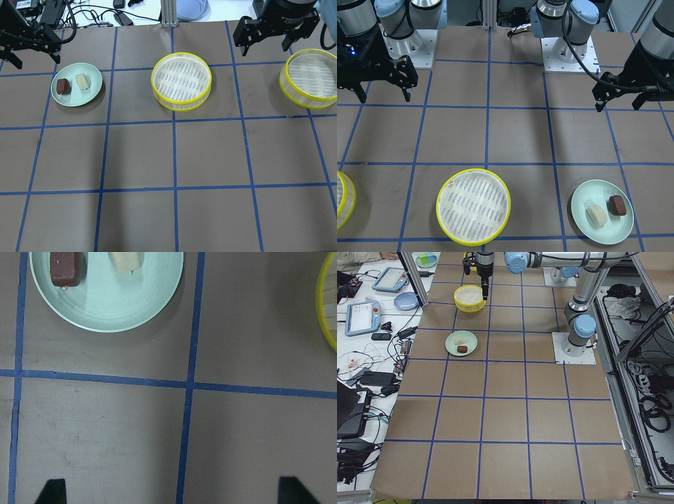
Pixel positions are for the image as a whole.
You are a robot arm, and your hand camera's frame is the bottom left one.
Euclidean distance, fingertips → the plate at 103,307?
34.8 cm.
